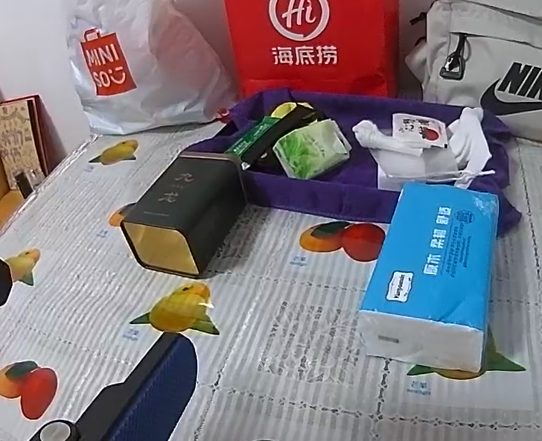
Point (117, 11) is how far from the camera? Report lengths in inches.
It's roughly 22.1 in from the lens.
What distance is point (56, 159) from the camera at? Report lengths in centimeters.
Looks like 104.7 cm.
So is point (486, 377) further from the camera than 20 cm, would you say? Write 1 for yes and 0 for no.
1
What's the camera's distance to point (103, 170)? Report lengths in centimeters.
Roughly 63.9 cm from the viewpoint.
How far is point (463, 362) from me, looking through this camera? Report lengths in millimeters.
Roughly 298 mm.
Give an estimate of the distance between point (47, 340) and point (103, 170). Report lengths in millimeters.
roughly 297 mm
